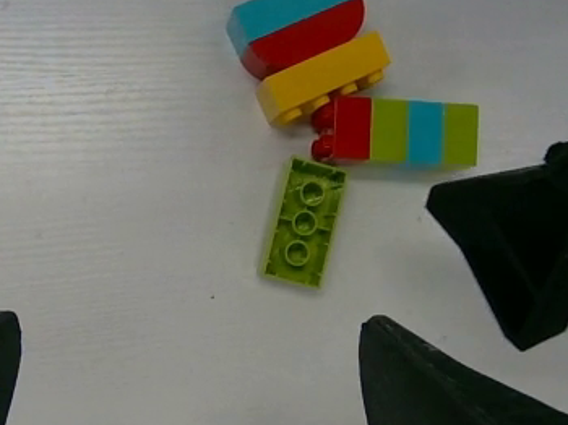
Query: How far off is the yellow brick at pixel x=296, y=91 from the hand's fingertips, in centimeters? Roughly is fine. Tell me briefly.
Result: Approximately 20 cm.
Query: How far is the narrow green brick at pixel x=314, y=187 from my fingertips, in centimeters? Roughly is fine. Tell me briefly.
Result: Around 20 cm to the narrow green brick at pixel x=314, y=187.
